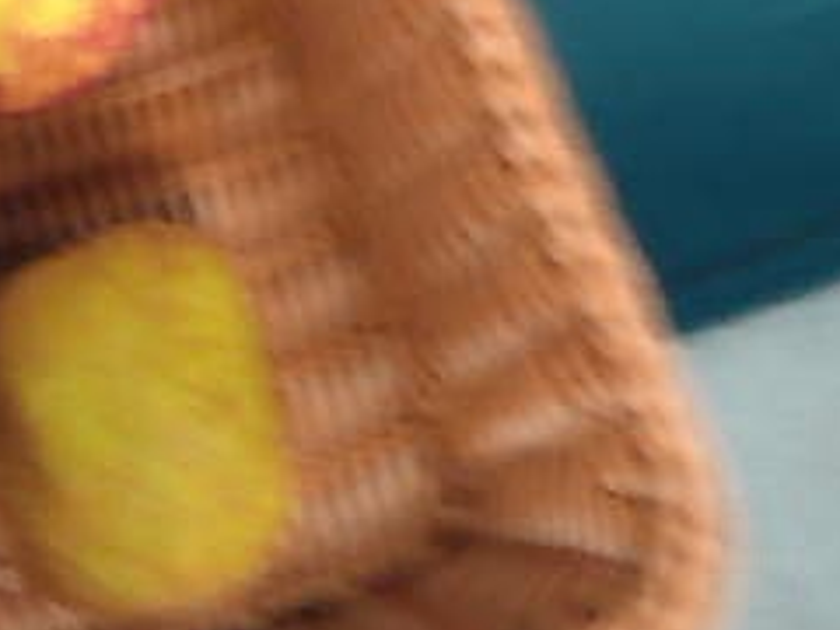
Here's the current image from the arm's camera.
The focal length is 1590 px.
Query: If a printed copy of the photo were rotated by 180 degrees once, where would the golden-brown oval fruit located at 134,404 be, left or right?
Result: right
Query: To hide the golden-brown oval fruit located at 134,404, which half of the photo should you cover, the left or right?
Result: left
